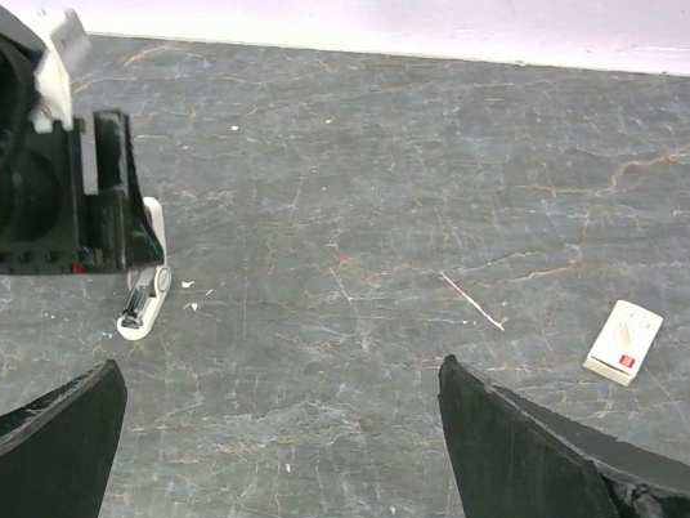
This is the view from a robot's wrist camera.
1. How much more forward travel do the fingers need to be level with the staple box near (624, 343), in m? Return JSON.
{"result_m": 0.138}
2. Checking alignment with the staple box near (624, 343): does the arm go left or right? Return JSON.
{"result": "right"}
